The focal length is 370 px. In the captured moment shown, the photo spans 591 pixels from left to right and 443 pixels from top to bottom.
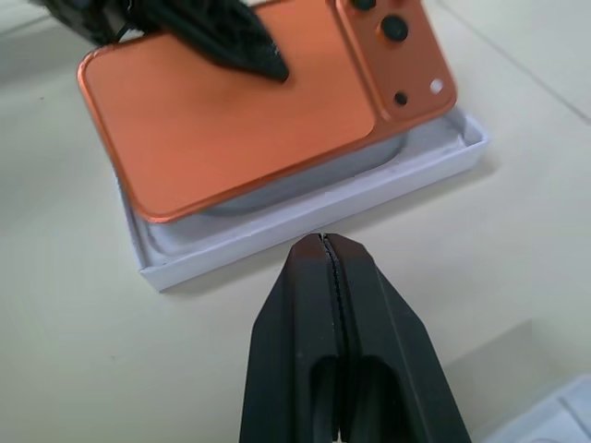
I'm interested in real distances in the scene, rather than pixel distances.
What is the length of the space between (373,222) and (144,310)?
0.12 meters

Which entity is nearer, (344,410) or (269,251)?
(344,410)

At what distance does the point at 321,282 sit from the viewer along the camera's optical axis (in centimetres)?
7.2

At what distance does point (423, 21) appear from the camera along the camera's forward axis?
0.18 metres

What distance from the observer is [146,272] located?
154 mm

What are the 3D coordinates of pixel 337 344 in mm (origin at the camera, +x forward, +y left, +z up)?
(61, -8, -21)

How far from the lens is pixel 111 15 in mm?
143

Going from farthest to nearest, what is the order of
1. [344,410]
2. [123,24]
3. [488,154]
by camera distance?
1. [488,154]
2. [123,24]
3. [344,410]

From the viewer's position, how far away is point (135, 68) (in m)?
0.15

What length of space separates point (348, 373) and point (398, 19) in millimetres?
170

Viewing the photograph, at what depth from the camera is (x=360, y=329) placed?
0.06m

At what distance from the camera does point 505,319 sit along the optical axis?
156 mm

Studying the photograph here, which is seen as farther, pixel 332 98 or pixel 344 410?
pixel 332 98

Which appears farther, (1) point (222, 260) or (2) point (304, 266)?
(1) point (222, 260)

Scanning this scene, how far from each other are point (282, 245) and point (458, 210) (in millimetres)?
91

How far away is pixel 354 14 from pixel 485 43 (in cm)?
14.4

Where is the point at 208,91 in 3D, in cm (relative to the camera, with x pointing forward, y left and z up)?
(15.2, 3.4, 5.4)

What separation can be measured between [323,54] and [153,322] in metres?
0.14

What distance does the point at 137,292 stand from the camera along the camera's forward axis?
16.4cm

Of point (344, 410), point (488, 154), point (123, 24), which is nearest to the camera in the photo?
point (344, 410)

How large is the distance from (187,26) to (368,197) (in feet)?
0.36

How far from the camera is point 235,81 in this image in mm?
154

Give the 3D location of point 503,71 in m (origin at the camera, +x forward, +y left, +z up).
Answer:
(0.241, -0.142, 0.100)
